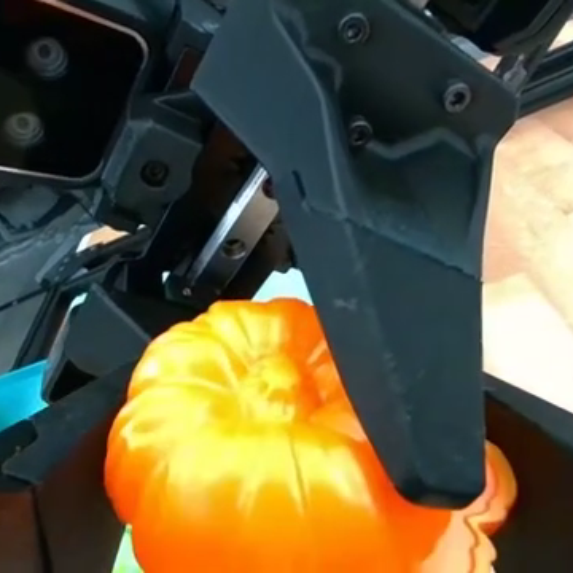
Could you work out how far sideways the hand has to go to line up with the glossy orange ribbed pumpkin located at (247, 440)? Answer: 1 cm to the left
